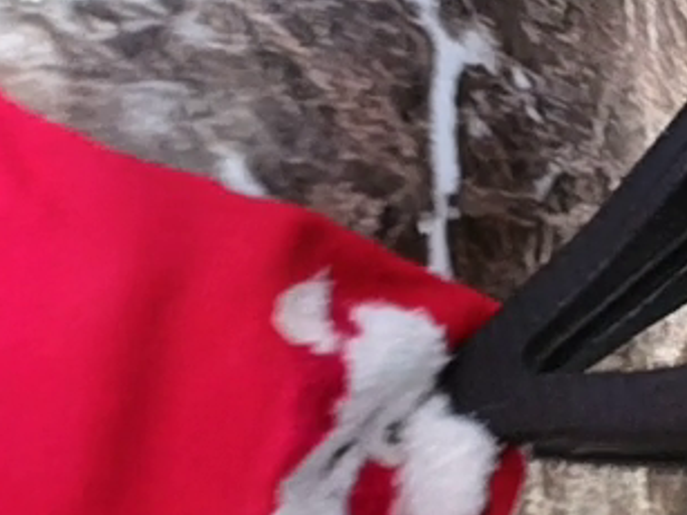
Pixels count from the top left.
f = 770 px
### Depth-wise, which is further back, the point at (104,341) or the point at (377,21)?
point at (377,21)

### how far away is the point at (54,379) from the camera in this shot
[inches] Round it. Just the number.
3

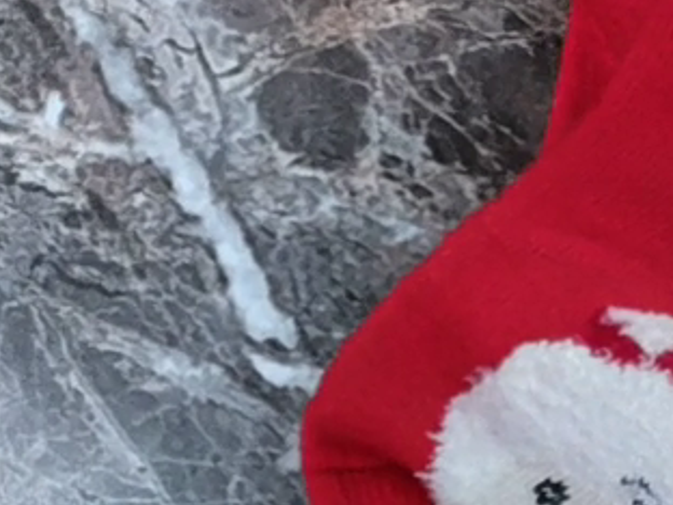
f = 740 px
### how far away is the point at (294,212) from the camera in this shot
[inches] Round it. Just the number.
4

